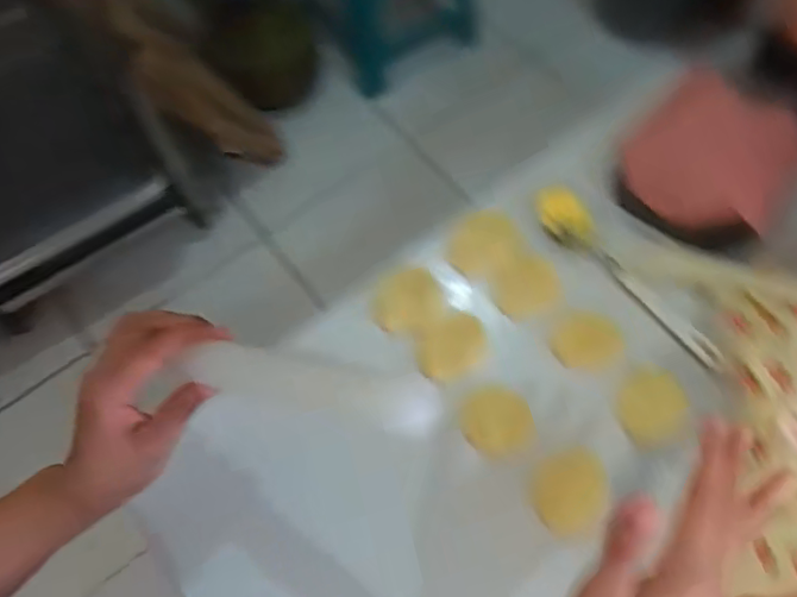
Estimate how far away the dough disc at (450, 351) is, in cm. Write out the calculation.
Edge pixels: (415, 346), (486, 346)
True span: about 5.6 cm
Span in the image = 486 - 415 = 71 px
Focal length: about 680 px
Distance from the camera = focal length * true span / span in the image = 680 * 5.6 / 71 = 53.6 cm
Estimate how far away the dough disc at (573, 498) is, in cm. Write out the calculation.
Edge pixels: (570, 449), (570, 538)
True span: about 6.4 cm
Span in the image = 538 - 449 = 89 px
Distance from the camera = focal length * true span / span in the image = 680 * 6.4 / 89 = 48.9 cm
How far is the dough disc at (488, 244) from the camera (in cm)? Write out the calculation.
Edge pixels: (455, 268), (507, 216)
True span: about 6.2 cm
Span in the image = sqrt((507 - 455)^2 + (268 - 216)^2) = 74 px
Distance from the camera = focal length * true span / span in the image = 680 * 6.2 / 74 = 57.0 cm
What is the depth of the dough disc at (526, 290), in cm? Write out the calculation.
Edge pixels: (497, 307), (555, 269)
True span: about 5.6 cm
Span in the image = sqrt((555 - 497)^2 + (307 - 269)^2) = 69 px
Distance from the camera = focal length * true span / span in the image = 680 * 5.6 / 69 = 55.2 cm
